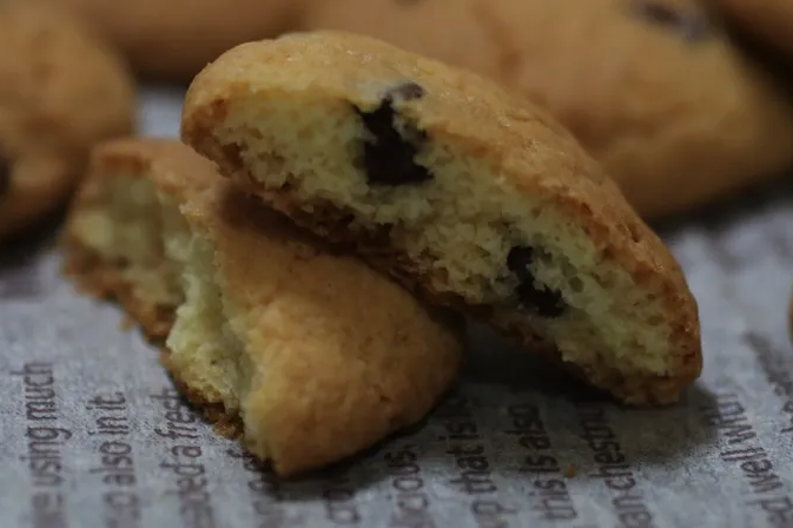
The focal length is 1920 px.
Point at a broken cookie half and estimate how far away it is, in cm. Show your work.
Position in the image: (454, 198)
Opposite edges: (217, 60), (701, 357)
Size in pixels = √((701 − 217)² + (357 − 60)²) = 568 px
Actual size ≈ 5.2 cm
Distance from the camera = focal length × actual size ÷ size in pixels = 1920 × 5.2 ÷ 568 = 17.6 cm
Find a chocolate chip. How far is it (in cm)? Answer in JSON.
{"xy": [392, 140], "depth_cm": 17.1}
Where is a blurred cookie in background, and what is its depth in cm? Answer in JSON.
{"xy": [586, 53], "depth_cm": 21.6}
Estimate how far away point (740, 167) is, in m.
0.225
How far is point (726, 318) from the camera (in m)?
0.204
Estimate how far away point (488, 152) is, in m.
0.170
